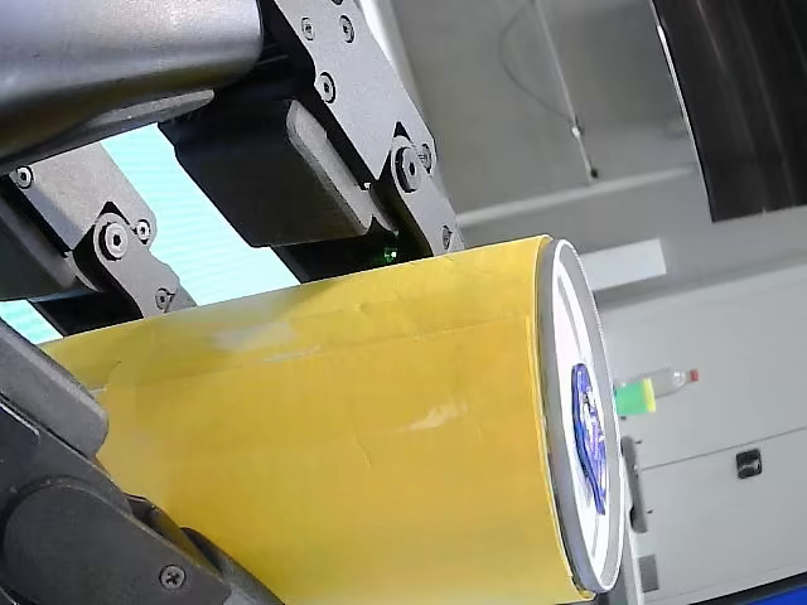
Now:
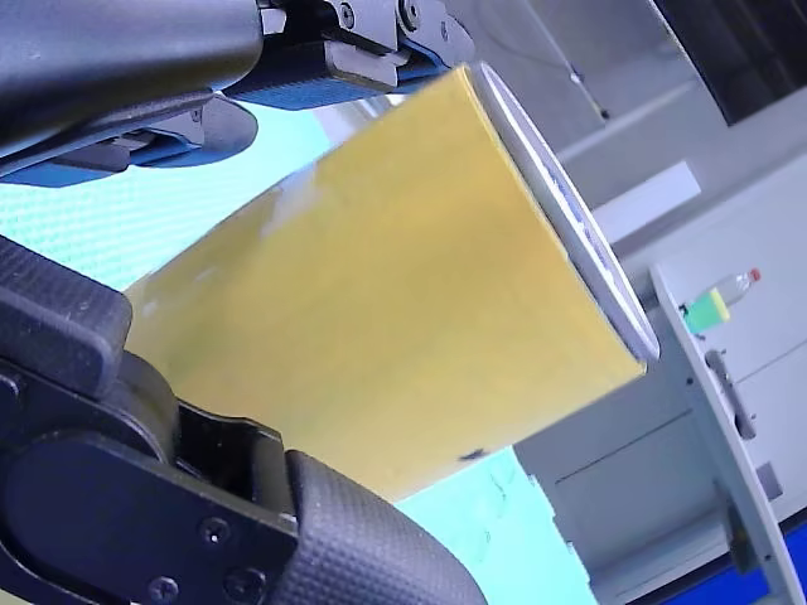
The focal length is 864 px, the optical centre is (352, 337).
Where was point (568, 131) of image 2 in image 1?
[553, 179]
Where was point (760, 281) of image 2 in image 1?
[696, 383]
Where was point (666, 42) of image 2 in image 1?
[676, 121]
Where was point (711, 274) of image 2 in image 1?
[651, 360]
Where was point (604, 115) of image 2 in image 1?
[593, 174]
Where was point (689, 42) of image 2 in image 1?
[697, 127]
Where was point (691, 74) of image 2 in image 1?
[691, 159]
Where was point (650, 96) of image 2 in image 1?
[643, 168]
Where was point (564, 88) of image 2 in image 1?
[561, 137]
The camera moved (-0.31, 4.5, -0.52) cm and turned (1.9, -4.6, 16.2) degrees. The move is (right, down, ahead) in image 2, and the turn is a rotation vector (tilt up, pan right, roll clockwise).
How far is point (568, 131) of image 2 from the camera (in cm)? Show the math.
Match in image 1: (553, 179)
Lens distortion: too large to triangulate
Depth by eye ~ 235.8 cm
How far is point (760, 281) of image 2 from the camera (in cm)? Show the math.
Match in image 1: (696, 383)
Lens distortion: too large to triangulate
Depth by eye ~ 206.3 cm
